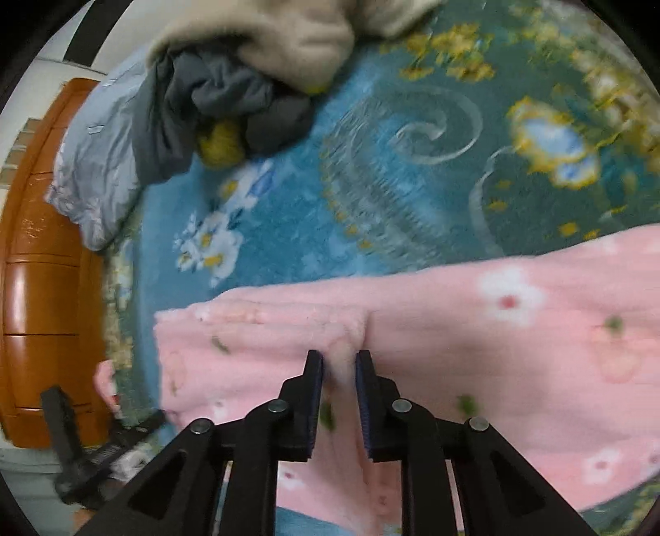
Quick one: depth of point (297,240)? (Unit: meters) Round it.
Close to 0.23 meters.

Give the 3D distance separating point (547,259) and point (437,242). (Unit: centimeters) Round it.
It's about 8 centimeters.

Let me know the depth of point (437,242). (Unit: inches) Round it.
Approximately 7 inches.

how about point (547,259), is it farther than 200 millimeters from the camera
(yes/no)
No.

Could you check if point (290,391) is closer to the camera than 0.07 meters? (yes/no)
No.

